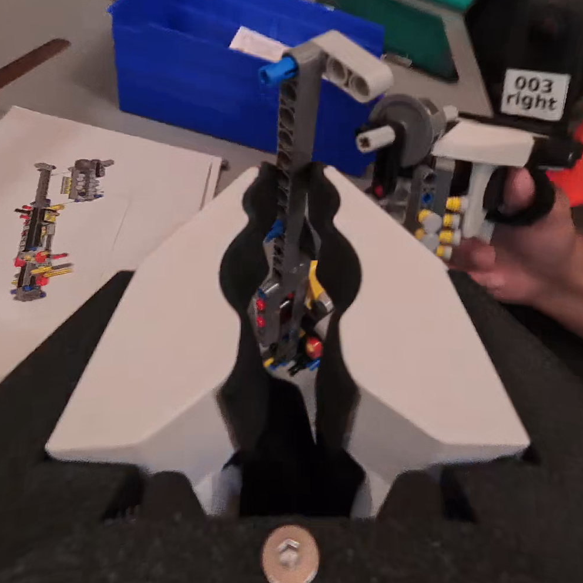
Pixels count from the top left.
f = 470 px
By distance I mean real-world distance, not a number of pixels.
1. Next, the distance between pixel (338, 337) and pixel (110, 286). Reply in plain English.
~0.05 m
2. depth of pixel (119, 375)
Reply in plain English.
Somewhere near 0.08 m.
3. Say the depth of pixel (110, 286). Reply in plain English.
The depth is 0.09 m.
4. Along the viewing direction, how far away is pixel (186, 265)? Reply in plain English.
Looks like 0.10 m.
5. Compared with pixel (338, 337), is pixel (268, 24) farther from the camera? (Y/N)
Y
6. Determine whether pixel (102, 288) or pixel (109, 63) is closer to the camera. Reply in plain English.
The closer one is pixel (102, 288).
